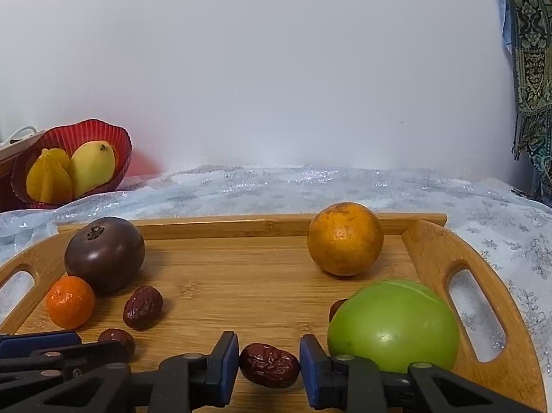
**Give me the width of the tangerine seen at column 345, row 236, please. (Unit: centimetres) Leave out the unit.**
5.1

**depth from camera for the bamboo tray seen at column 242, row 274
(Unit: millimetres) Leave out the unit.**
259

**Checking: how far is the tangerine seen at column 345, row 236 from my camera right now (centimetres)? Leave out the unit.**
22.0

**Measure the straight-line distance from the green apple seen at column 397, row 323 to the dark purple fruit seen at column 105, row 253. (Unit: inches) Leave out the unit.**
7.7

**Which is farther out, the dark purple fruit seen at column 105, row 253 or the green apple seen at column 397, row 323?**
dark purple fruit

